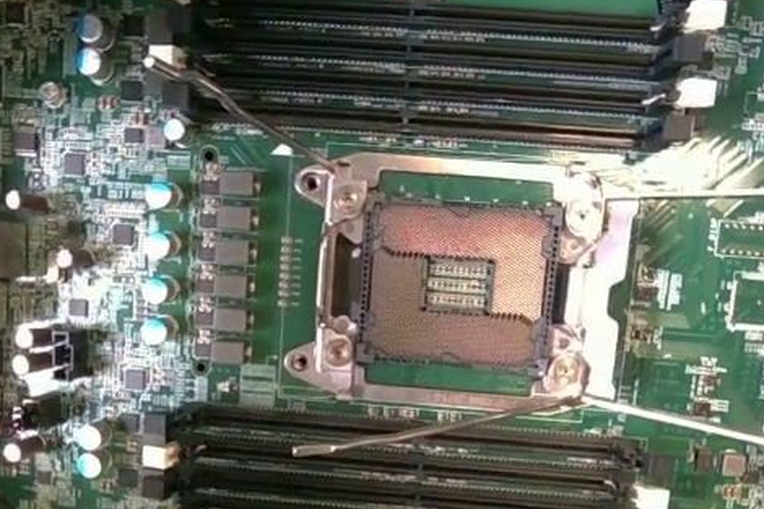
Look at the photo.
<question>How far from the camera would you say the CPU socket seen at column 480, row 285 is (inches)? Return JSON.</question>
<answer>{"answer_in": 7.8}</answer>
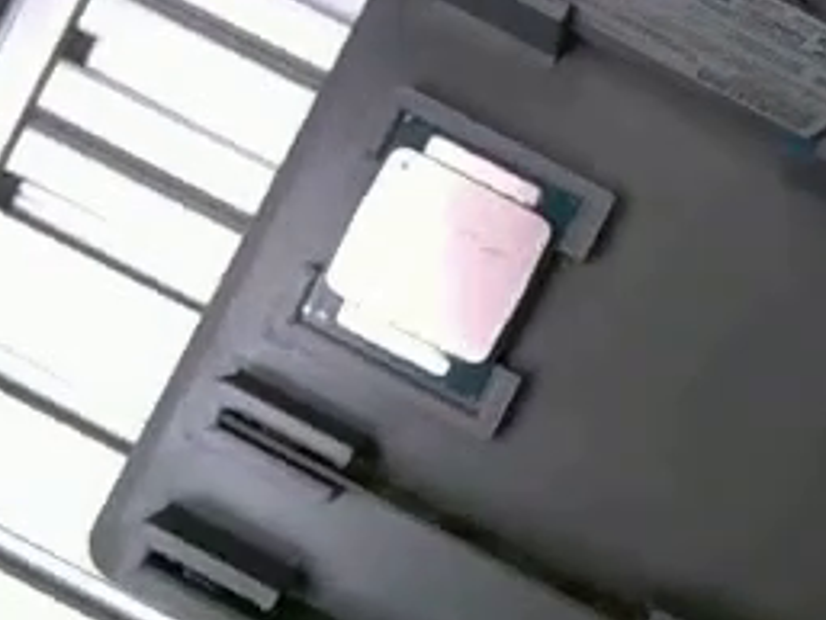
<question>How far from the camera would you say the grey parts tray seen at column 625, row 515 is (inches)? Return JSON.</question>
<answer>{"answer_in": 11.8}</answer>
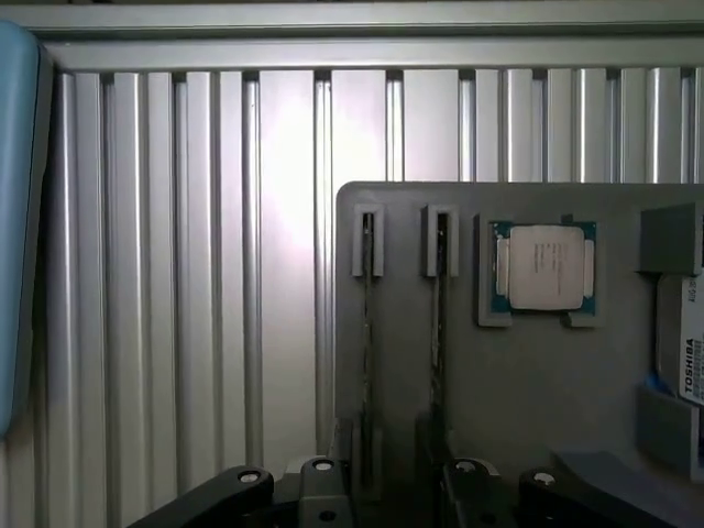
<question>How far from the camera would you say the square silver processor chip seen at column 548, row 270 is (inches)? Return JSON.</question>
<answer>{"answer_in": 8.5}</answer>
